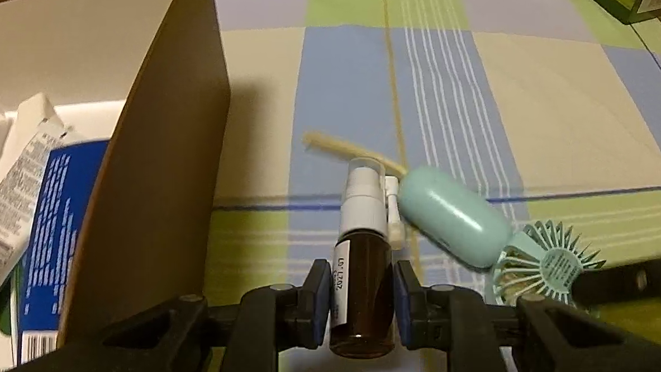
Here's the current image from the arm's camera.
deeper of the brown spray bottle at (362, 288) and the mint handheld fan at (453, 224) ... The mint handheld fan
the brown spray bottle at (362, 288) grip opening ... 22 mm
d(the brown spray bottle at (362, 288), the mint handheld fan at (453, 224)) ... 90 mm
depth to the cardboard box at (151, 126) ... 140 mm
